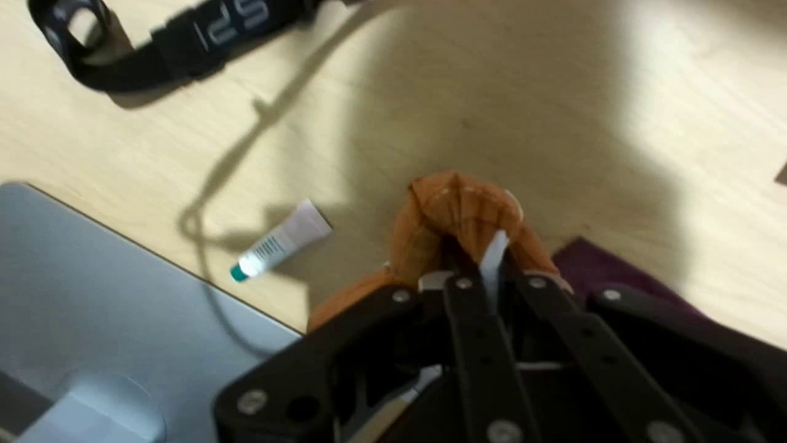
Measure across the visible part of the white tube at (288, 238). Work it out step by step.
True size: about 6.9 cm
Edge pixels: (236, 281), (320, 213)
Apparent size = sqrt((320 - 236)^2 + (281 - 213)^2) = 108 px
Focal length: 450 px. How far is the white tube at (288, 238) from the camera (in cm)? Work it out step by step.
Depth = focal length * true size / apparent size = 450 * 6.9 / 108 = 28.8 cm
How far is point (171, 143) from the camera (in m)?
0.273
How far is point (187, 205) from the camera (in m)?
0.285
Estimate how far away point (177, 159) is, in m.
0.276
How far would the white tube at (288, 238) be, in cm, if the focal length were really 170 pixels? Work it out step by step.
Depth = focal length * true size / apparent size = 170 * 6.9 / 108 = 10.9 cm
